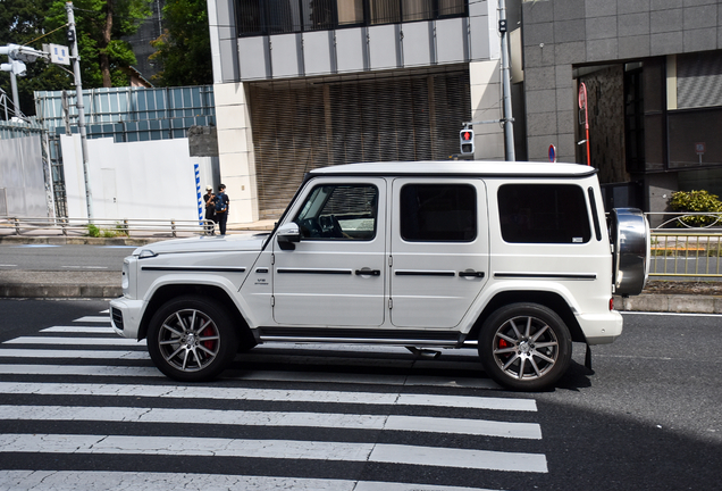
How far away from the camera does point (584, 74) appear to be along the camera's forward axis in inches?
1158

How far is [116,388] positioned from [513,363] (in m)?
3.78

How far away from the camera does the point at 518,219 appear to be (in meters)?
6.63

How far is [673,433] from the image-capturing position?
5.67 meters

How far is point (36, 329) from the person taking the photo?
10.2 metres

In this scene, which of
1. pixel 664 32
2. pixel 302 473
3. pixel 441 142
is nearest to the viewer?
pixel 302 473

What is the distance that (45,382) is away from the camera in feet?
24.0

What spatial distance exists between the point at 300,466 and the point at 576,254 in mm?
3130

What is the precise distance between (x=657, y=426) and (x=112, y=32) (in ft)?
175

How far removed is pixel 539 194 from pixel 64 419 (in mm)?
4560

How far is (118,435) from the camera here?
5.72 meters

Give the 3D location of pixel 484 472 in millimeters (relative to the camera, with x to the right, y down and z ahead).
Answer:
(835, 1536, 4953)

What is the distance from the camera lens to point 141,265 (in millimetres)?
7086

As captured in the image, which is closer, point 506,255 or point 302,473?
point 302,473

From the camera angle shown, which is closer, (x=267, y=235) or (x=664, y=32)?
(x=267, y=235)

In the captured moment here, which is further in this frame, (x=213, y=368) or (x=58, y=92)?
(x=58, y=92)

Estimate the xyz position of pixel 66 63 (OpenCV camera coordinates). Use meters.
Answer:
(-10.67, -6.60, 26.45)

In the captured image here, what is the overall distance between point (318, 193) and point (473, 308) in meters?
1.78

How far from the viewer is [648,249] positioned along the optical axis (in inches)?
265

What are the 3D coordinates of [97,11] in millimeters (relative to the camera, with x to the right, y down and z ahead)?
(-17469, -15440, 48344)

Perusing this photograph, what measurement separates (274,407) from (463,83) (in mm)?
23786

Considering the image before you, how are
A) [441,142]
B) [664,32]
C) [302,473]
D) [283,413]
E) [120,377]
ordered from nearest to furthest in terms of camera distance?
1. [302,473]
2. [283,413]
3. [120,377]
4. [664,32]
5. [441,142]

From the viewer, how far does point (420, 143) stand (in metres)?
29.3
